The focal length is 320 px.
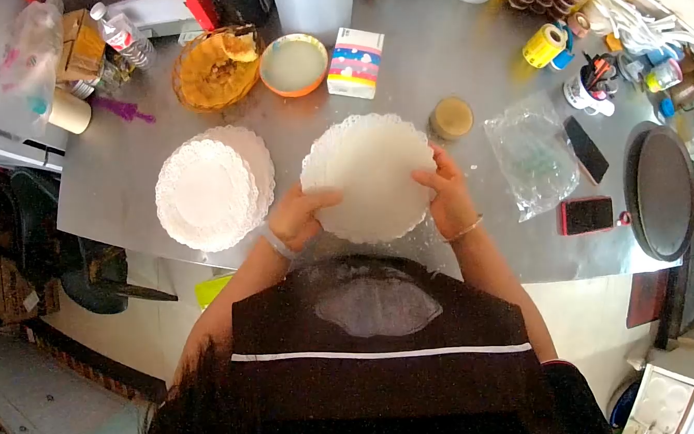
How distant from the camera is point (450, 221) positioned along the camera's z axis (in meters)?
0.408

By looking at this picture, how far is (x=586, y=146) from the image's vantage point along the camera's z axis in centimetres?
55.0

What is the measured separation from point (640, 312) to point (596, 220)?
145.3 cm

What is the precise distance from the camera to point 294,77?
0.572 metres

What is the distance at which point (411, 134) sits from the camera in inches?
15.26

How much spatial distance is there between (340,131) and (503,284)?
0.283m

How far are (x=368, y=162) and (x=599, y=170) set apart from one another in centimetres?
56.7

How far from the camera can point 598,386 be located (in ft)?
4.223

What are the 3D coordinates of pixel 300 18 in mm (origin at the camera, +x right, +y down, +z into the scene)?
(-88, -340, 471)

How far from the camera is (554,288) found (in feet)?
4.384

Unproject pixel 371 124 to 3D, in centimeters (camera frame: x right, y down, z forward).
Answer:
(2.9, -11.1, 37.3)

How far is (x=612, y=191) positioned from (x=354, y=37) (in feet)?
2.183

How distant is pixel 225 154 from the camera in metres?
0.496

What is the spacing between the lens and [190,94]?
1.742ft

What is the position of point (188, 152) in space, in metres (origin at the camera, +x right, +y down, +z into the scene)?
(-0.285, -0.108, 0.510)

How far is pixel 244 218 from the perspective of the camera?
0.499 metres
